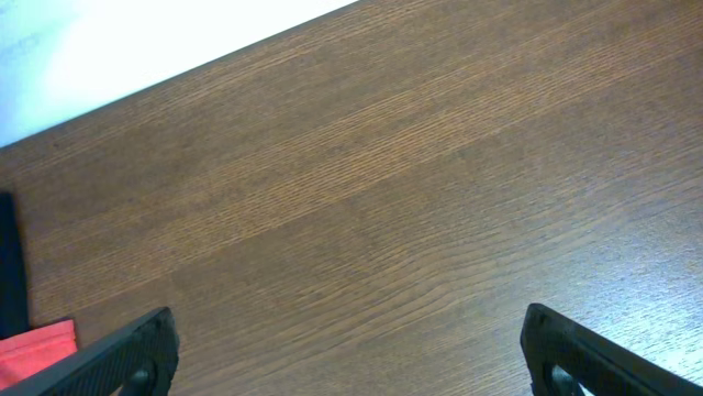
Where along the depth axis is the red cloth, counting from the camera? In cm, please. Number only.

26.1

